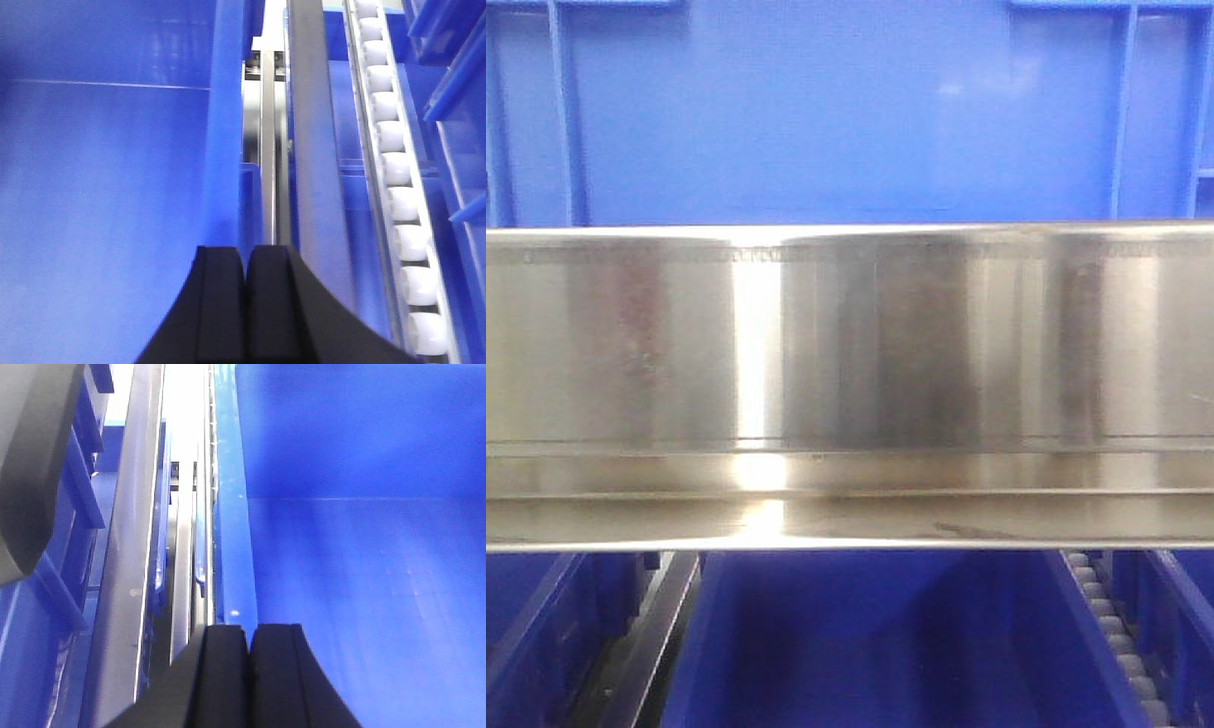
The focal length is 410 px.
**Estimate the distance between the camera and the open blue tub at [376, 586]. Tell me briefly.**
It's 392 millimeters away.

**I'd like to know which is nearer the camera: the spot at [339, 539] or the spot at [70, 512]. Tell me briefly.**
The spot at [70, 512] is the nearer one.

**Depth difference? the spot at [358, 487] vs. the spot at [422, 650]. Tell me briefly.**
Roughly 85 millimeters.

